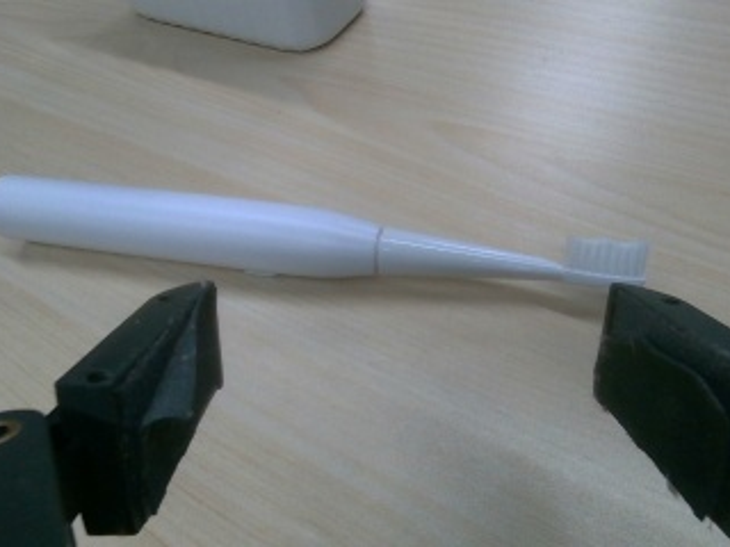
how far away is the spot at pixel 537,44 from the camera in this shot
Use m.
0.249
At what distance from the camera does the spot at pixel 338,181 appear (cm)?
20.6
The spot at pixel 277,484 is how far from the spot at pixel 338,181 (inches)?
4.7
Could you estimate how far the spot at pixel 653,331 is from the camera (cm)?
8.1
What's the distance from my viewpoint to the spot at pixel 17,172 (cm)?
22.7
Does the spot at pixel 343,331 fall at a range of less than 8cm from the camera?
no
